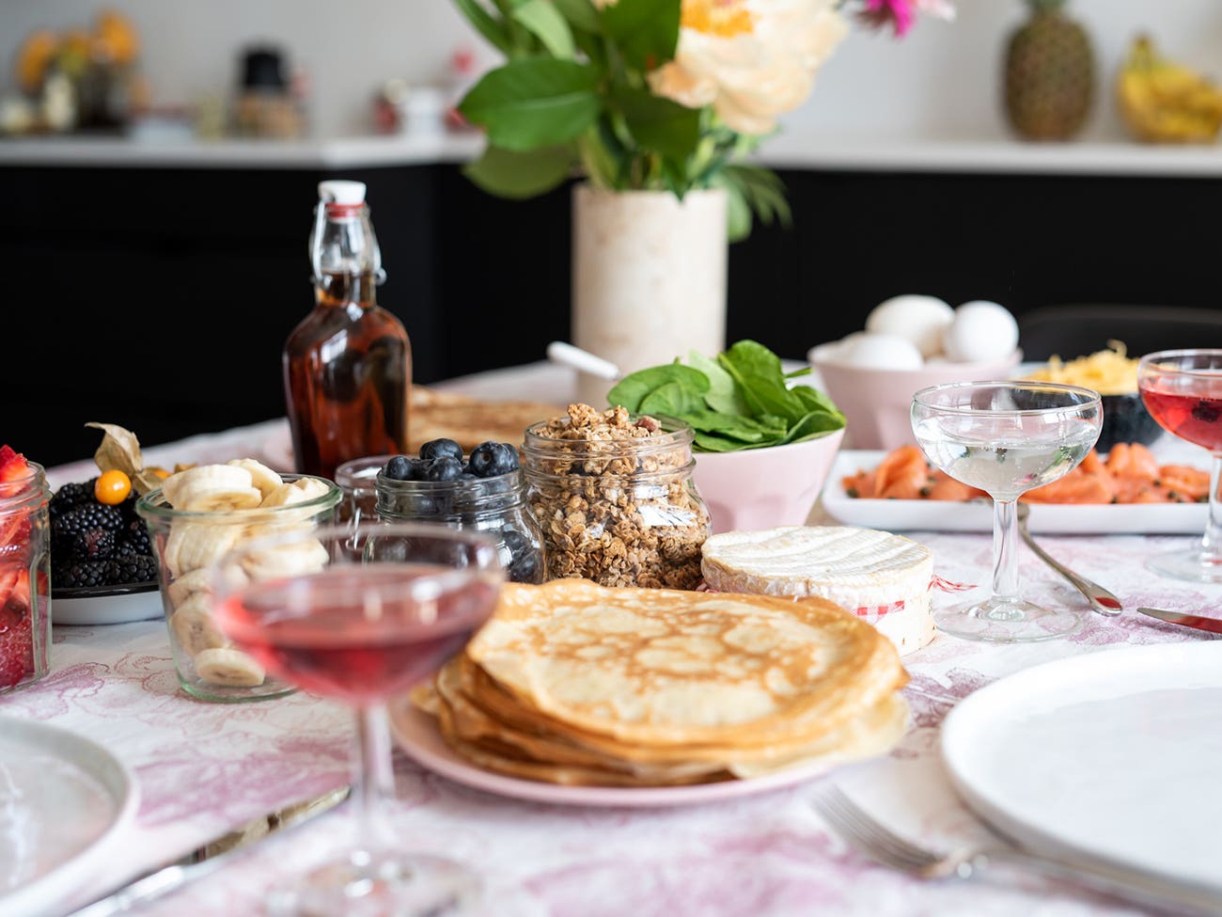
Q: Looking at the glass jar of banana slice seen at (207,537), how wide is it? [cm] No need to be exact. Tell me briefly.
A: 8 centimetres wide.
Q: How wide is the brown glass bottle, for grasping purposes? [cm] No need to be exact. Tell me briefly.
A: Around 7 centimetres, I'd say.
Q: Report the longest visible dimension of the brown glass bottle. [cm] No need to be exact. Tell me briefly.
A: About 17 centimetres, I think.
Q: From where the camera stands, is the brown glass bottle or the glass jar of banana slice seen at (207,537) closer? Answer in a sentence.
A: The glass jar of banana slice is in front.
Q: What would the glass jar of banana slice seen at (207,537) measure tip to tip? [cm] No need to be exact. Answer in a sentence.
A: It comes to about 11 centimetres.
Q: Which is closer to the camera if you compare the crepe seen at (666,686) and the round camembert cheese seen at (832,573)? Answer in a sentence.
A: It's the crepe.
